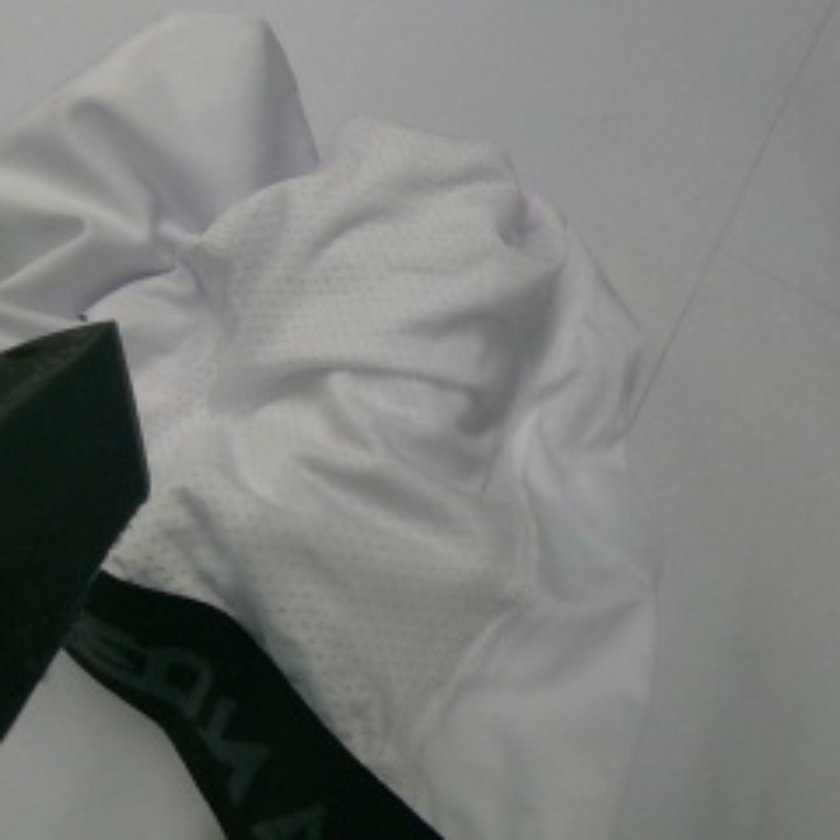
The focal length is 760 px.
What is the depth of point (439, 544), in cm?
14.6
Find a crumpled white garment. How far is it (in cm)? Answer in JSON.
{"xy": [379, 435], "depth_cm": 14.8}
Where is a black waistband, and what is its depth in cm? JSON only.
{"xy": [218, 750], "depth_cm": 14.3}
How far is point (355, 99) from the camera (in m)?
0.274
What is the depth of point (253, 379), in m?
0.162
